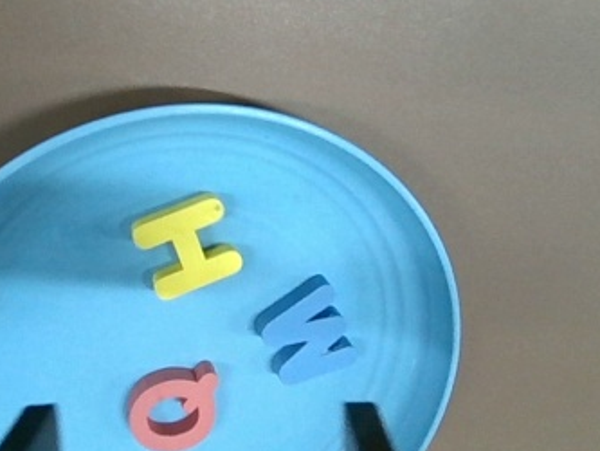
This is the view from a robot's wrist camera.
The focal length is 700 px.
<question>Advance the TCP 20 centimetres along its approach direction: would it remain short of the blue plate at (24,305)?</question>
<answer>No.</answer>
<question>Please state the horizontal and vertical adjustment that aligns the gripper's axis with the blue plate. (Unit: centimetres) Round it.</question>
<answer>Left: 6 centimetres; up: 1 centimetre.</answer>
